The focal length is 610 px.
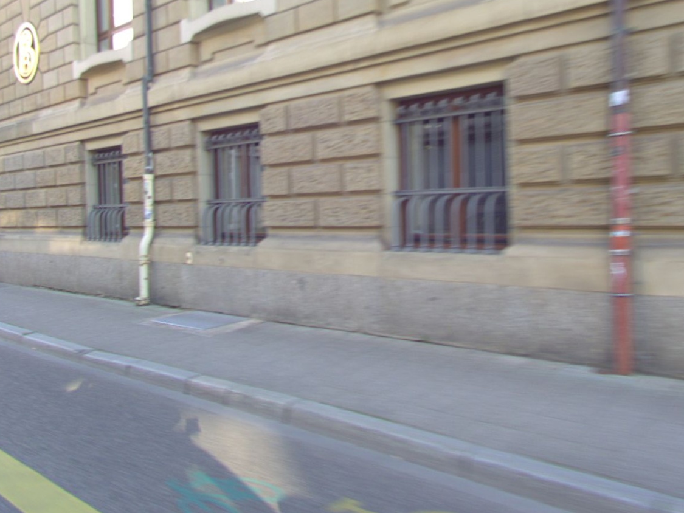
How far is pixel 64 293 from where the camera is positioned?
1123 centimetres

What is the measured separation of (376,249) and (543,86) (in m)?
2.38

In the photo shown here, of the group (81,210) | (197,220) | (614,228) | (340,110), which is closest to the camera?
(614,228)

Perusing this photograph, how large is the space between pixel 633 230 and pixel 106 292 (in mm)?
8782

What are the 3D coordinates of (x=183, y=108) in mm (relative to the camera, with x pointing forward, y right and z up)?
(8928, -2342, 2132)

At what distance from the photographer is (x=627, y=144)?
15.4 ft

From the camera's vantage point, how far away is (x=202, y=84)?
8.41m

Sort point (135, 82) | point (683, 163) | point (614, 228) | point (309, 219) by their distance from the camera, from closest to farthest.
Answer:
1. point (683, 163)
2. point (614, 228)
3. point (309, 219)
4. point (135, 82)

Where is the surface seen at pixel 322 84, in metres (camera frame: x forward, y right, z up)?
(7.00, -0.22, 1.95)

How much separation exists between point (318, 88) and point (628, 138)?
3.67 m

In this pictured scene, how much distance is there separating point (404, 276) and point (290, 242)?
5.71ft

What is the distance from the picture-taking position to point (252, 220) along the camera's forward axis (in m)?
8.57

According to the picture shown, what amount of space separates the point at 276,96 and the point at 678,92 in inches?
182

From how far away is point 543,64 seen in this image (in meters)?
5.25

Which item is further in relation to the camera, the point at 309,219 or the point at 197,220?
the point at 197,220

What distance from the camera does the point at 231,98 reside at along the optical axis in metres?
8.16

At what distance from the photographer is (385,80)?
21.7 ft

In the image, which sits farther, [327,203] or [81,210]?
[81,210]

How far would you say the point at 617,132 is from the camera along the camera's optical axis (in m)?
4.93

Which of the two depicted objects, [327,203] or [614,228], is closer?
[614,228]

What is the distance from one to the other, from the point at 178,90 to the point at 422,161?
3.98m

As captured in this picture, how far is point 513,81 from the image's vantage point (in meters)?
5.38

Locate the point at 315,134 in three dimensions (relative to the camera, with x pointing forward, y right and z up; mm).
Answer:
(7190, -319, 1425)
